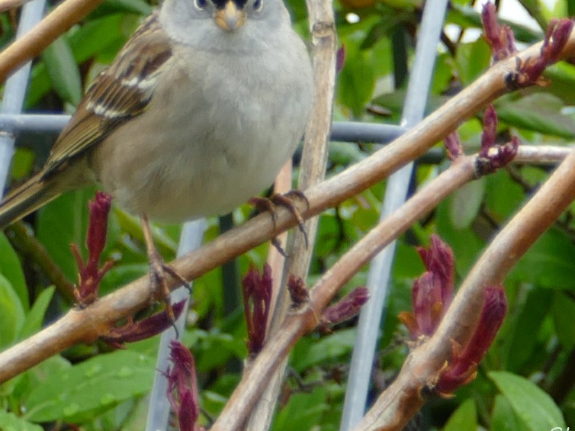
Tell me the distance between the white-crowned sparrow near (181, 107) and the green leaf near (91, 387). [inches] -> 4.0
